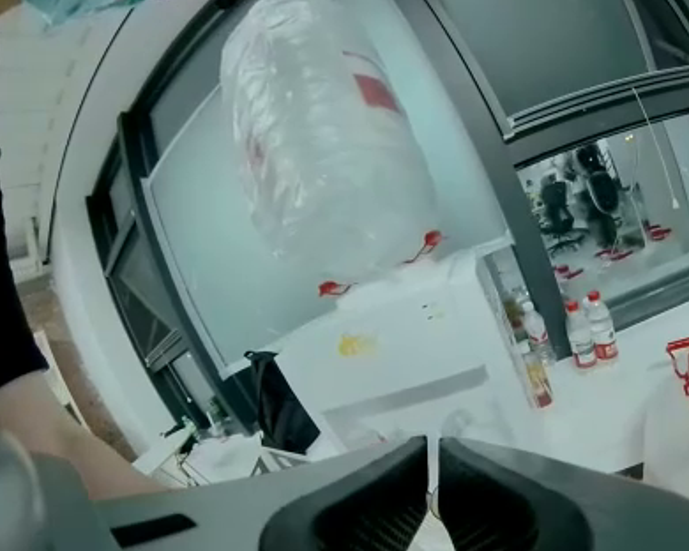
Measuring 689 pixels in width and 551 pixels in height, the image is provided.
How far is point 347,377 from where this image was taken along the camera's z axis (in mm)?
328

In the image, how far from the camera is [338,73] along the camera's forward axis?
0.320 metres

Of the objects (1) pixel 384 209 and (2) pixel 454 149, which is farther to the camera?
(2) pixel 454 149

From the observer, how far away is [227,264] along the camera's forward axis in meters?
1.447

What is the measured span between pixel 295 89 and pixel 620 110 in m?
0.915

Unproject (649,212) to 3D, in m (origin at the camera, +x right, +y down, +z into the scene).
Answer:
(1.416, -0.366, 0.737)

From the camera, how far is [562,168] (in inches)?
33.01

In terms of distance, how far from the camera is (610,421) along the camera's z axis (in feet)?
1.150

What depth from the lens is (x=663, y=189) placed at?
675 millimetres

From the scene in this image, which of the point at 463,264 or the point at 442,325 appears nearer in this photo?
the point at 442,325

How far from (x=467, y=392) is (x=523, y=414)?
0.075 meters

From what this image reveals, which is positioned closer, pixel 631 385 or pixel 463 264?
pixel 463 264

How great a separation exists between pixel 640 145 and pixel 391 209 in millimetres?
1453

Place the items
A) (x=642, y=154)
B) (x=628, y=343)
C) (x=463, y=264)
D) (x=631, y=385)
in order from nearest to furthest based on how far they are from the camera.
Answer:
(x=463, y=264), (x=631, y=385), (x=628, y=343), (x=642, y=154)

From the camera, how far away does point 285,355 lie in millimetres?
387

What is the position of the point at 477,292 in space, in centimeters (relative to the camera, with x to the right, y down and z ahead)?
(13.1, 1.5, 24.1)

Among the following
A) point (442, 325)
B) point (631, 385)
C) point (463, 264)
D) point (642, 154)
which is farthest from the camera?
point (642, 154)

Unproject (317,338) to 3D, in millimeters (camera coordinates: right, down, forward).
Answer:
(-36, 79, 344)

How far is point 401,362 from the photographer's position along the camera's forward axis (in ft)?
0.934

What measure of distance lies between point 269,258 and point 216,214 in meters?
0.413

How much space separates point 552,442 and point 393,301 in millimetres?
565

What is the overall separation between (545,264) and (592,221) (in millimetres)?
637

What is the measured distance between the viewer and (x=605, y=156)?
2.548 feet
